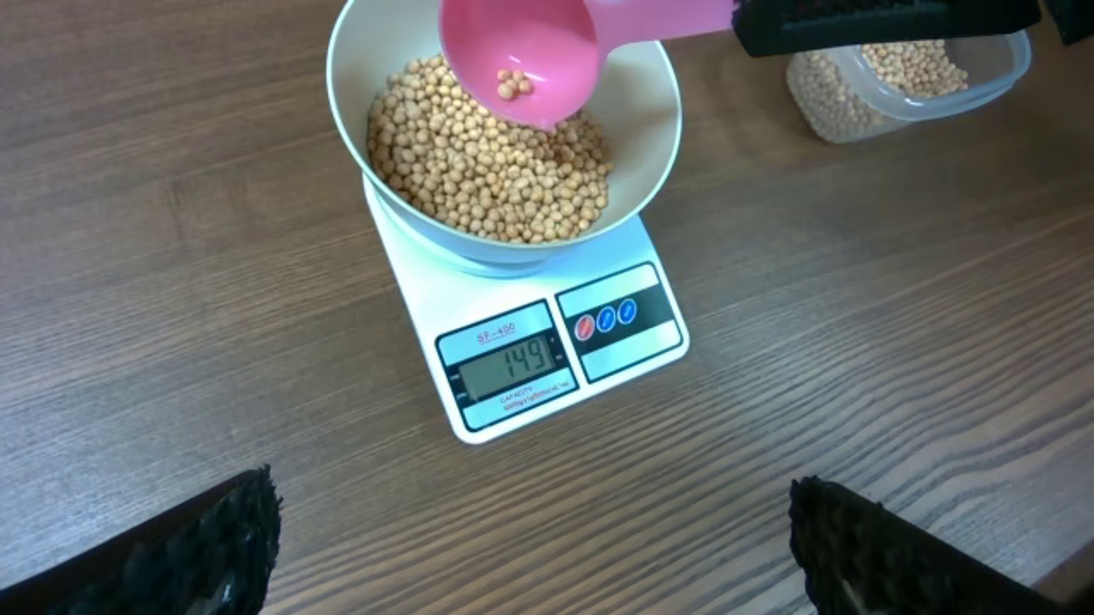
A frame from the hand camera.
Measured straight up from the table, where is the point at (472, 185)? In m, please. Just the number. 0.064
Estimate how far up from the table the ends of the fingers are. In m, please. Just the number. 0.222
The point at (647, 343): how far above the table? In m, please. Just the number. 0.015
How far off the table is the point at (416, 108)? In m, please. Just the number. 0.058
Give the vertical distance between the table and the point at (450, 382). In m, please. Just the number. 0.018
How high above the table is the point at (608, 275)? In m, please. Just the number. 0.022
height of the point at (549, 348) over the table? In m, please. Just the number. 0.018
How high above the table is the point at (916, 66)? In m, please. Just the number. 0.032
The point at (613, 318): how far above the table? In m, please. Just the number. 0.018
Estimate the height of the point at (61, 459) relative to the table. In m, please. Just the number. 0.000
